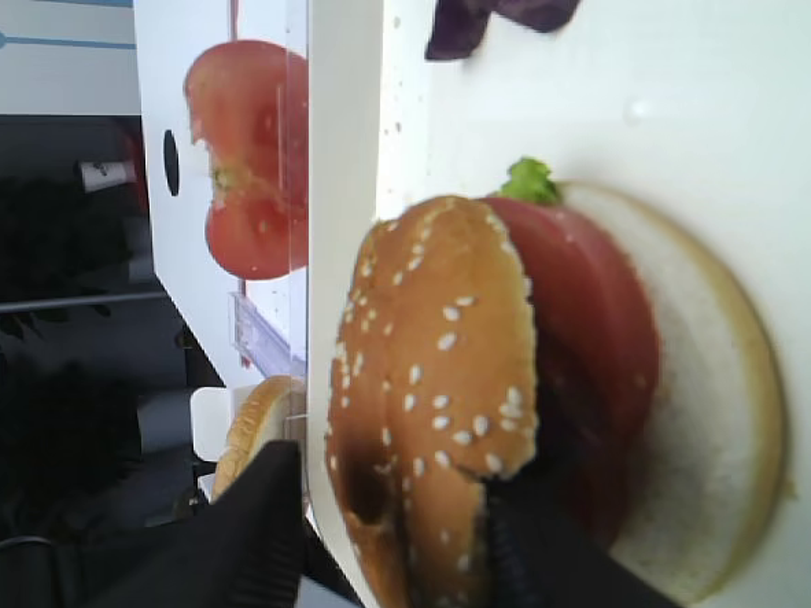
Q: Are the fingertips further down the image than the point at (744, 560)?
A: no
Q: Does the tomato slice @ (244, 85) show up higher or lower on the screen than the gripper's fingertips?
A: higher
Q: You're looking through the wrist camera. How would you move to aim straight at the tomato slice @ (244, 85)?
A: 2.0in to the left, 2.3in up
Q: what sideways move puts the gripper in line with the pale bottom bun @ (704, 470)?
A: 2.3in to the right
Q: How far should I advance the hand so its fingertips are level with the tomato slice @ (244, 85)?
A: ~6.4in
